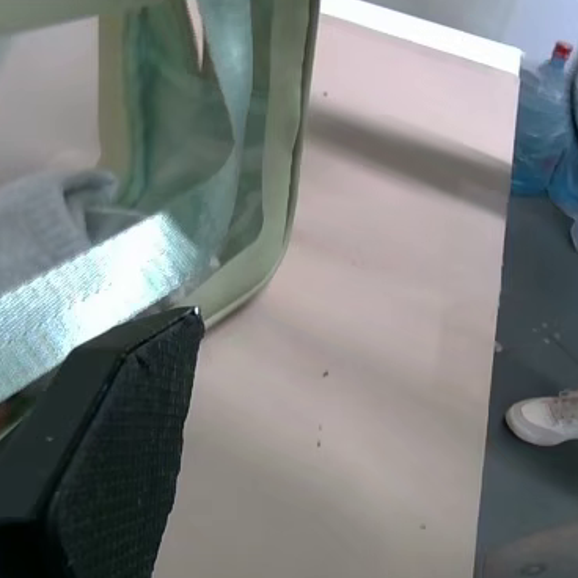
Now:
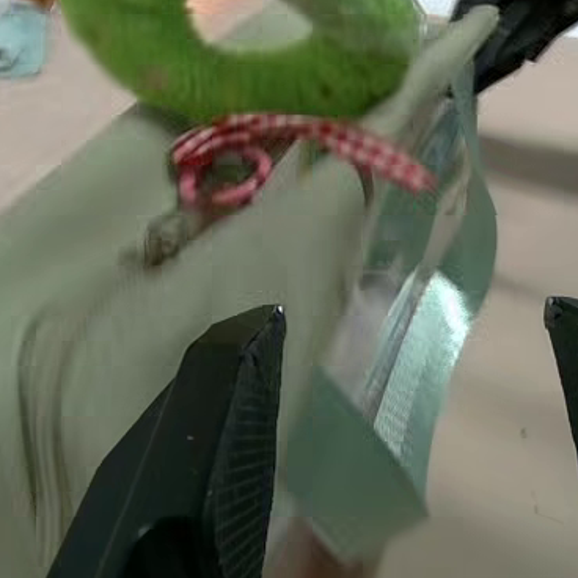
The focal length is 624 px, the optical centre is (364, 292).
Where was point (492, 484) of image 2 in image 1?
[279, 416]
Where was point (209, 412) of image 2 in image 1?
on the gripper
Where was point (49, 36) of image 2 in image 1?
out of view
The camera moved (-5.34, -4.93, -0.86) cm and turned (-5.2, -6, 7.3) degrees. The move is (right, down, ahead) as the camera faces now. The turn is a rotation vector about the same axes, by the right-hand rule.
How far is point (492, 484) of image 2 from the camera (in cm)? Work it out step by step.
In image 1: (279, 416)
Lens distortion: small
Without the rotation = (279, 416) rotated by (5.2, 6, -7.3) degrees = (358, 363)
Disparity in x = 358 - 492 = -134 px
Pixels from centre = 358 - 364 = -6 px
Depth = (focal length * move right - pixels from centre * move ahead) / disparity = (624 * (-5.34) - (-6) * (-0.86)) / (-134) = (-3332.16 - 5.16) / (-134) = -3337.32 / (-134) = 24.9 cm
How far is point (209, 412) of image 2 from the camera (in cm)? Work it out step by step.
In image 1: it moves with the camera, so can't triangulate
Depth ≈ 6.8 cm
